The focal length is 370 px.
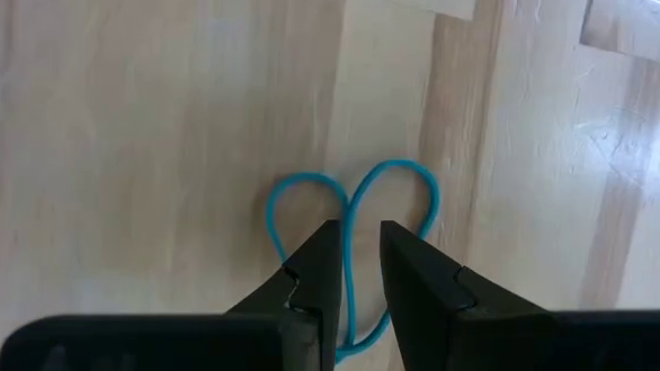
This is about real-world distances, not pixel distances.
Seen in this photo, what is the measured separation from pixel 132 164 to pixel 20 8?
4.9cm

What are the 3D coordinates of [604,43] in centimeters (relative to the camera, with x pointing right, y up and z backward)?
(10.2, 5.3, -13.2)

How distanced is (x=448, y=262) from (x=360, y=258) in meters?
0.050

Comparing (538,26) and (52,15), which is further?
(538,26)

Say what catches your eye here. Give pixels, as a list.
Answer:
- teal rubber band (353, 204)

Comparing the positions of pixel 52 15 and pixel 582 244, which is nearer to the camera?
pixel 52 15

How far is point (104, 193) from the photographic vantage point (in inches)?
4.21

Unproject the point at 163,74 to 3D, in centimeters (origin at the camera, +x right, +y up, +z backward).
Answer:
(-4.8, 3.2, -10.5)

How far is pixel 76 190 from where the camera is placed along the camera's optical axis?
0.105 meters

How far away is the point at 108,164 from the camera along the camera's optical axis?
106mm

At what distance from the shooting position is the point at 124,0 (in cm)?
10.1

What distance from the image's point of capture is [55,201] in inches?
4.12

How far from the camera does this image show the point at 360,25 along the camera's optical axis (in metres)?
0.114

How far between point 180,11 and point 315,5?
0.039 m

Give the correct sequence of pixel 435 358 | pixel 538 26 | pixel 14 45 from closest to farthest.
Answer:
pixel 435 358, pixel 14 45, pixel 538 26

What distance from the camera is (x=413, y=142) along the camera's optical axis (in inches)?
4.86

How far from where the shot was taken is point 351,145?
0.391ft
